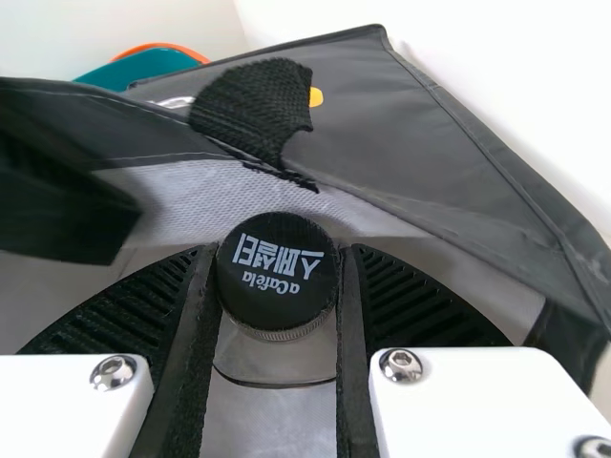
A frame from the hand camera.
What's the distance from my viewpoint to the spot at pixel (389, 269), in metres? 0.101
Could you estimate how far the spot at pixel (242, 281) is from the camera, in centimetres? 10.8
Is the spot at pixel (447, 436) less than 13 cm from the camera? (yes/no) yes
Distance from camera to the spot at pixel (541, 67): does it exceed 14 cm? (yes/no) yes
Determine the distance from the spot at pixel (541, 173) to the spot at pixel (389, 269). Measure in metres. 0.329
